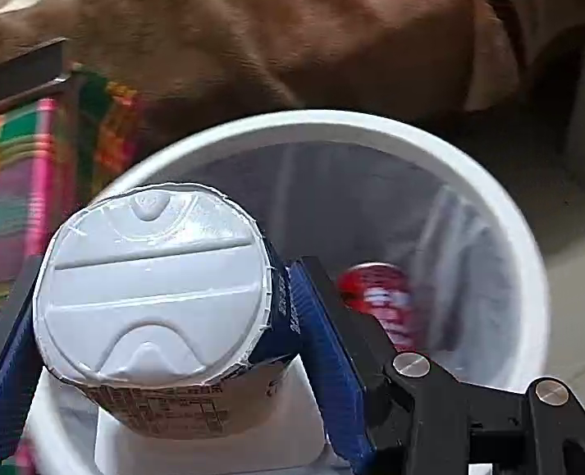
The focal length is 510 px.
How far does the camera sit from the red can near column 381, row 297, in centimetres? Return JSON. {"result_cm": 28.5}
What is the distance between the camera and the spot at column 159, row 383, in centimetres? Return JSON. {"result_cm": 8.5}
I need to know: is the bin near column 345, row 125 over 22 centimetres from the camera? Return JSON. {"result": true}
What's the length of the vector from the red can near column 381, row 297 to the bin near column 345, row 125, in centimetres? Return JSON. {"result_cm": 9.9}
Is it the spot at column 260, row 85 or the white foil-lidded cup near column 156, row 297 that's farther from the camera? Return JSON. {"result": "spot at column 260, row 85"}
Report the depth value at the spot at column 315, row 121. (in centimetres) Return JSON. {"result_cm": 28.6}
